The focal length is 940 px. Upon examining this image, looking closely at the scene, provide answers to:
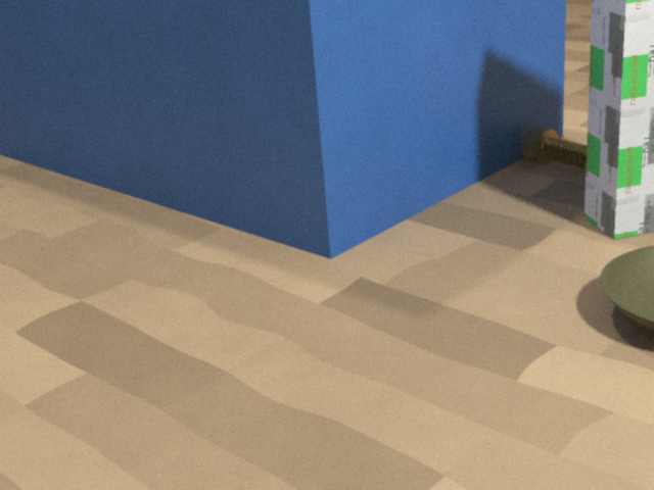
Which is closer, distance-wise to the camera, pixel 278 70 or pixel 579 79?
pixel 278 70

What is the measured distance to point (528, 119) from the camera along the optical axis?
2.196 ft

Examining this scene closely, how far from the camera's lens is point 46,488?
1.205 ft

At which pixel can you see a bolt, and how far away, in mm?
(552, 148), 644 mm

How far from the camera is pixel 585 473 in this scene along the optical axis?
35.0 centimetres

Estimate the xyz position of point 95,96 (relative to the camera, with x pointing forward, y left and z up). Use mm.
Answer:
(653, 160, 103)

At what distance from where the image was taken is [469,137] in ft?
2.03

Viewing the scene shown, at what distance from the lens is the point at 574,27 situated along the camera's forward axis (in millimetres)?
1068

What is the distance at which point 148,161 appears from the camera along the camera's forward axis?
0.64m

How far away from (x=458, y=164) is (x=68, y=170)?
29.8 cm

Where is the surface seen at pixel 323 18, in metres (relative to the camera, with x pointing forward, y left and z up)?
(0.494, 0.002, 0.119)

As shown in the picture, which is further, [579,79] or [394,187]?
[579,79]

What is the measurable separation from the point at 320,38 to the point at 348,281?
0.430 ft

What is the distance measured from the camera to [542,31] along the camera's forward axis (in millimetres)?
656

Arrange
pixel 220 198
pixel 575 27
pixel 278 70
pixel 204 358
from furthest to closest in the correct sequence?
pixel 575 27, pixel 220 198, pixel 278 70, pixel 204 358

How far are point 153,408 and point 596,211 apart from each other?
0.29 metres

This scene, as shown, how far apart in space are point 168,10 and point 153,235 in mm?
139

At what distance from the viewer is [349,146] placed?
0.53 metres
